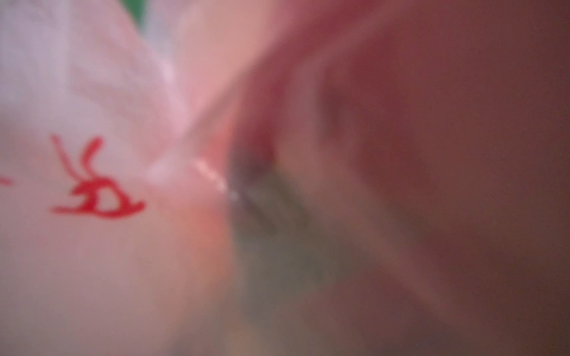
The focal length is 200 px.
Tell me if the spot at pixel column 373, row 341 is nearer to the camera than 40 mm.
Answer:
No
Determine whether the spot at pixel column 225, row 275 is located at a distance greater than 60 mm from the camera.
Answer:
Yes
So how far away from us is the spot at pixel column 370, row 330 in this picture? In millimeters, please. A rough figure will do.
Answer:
64
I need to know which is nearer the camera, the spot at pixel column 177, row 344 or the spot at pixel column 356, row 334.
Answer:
spot at pixel column 356, row 334
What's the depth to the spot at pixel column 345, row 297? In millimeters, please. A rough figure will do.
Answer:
79
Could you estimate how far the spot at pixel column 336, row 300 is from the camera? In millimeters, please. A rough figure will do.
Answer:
103
